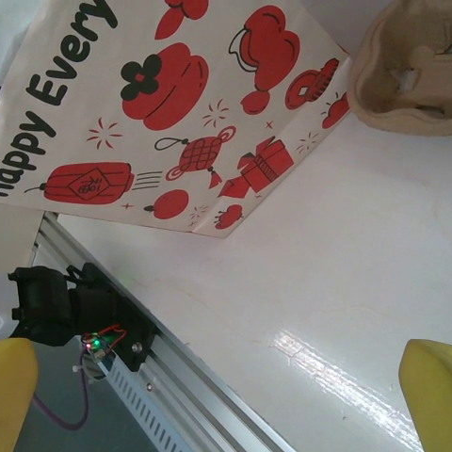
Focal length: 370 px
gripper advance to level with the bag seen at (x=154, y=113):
6.7 inches
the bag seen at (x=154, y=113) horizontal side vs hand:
left
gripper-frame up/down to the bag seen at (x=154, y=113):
up by 1.2 inches
